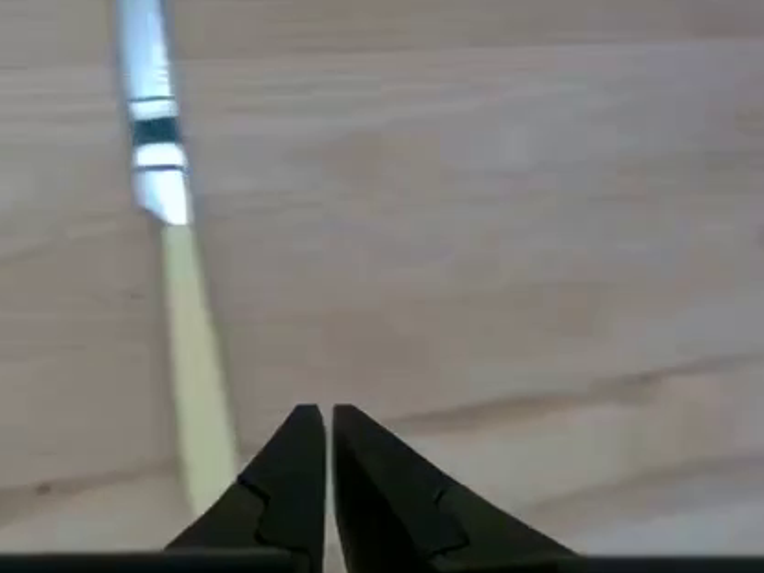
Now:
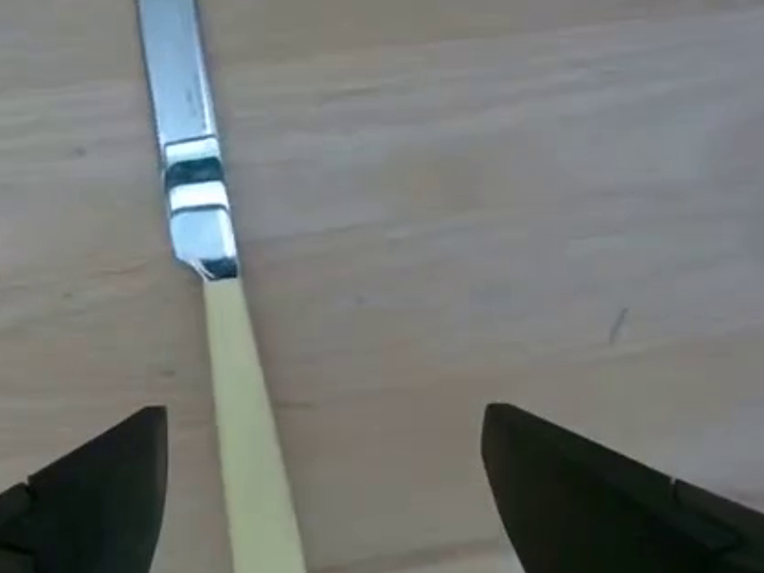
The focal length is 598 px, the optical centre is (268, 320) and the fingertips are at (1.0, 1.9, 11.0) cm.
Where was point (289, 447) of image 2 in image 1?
[225, 351]
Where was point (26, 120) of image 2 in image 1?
[23, 92]
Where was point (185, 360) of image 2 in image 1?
[148, 286]
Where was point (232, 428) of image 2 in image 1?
[184, 335]
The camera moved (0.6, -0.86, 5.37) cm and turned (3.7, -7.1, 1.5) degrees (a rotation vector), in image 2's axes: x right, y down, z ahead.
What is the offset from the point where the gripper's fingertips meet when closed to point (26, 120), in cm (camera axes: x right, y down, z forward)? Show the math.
Match in image 1: (23, 92)
Lens distortion: small
Without the rotation = (23, 92) rotated by (-3.7, 7.1, -1.5) degrees = (105, 149)
Parallax in x = 105 − 26 = 79 px
Pixels from centre = 105 − 268 = -163 px
Depth = (focal length × move right − pixels from centre × move ahead) ÷ parallax = (598 × 0.6 − (-163) × 5.37) ÷ 79 = (358.8 − (-875.31)) ÷ 79 = 1234.11 ÷ 79 = 15.6 cm
Right of the camera = (x − centre x) × depth ÷ focal length = (26 − 268) × 15.6 ÷ 598 = -6.3 cm
Down from the camera = (y − centre y) × depth ÷ focal length = (120 − 320) × 15.6 ÷ 598 = -5.2 cm
Offset = (right, down, depth) − fingertips = (-6.3, -5.2, 15.6) − (1.0, 1.9, 11.0) = (-7.3, -7.1, 4.6) cm
Between the fingers? no
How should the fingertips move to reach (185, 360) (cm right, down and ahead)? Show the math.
Match in image 1: (148, 286)
Lens distortion: small
Without the rotation = (148, 286) rotated by (-3.7, 7.1, -1.5) degrees = (223, 327)
Parallax in x = 223 − 185 = 38 px
Pixels from centre = 223 − 268 = -45 px
Depth = (focal length × move right − pixels from centre × move ahead) ÷ parallax = (598 × 0.6 − (-45) × 5.37) ÷ 38 = (358.8 − (-241.65)) ÷ 38 = 600.45 ÷ 38 = 15.8 cm
Right of the camera = (x − centre x) × depth ÷ focal length = (185 − 268) × 15.8 ÷ 598 = -2.2 cm
Down from the camera = (y − centre y) × depth ÷ focal length = (360 − 320) × 15.8 ÷ 598 = 1.1 cm
Offset = (right, down, depth) − fingertips = (-2.2, 1.1, 15.8) − (1.0, 1.9, 11.0) = (-3.2, -0.8, 4.8) cm
Between the fingers? no
